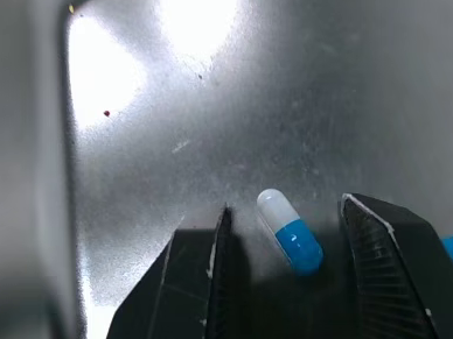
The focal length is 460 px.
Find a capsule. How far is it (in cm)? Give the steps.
Pixel: (297, 241)
Opposite edges: (265, 190), (315, 271)
Size in the image = sqrt((315 - 265)^2 + (271 - 190)^2) = 95 px
True size ≈ 2.2 cm
Depth = focal length * true size / size in the image = 460 * 2.2 / 95 = 10.7 cm
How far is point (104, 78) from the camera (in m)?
0.12
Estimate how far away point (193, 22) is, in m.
0.12
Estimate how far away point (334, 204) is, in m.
0.11
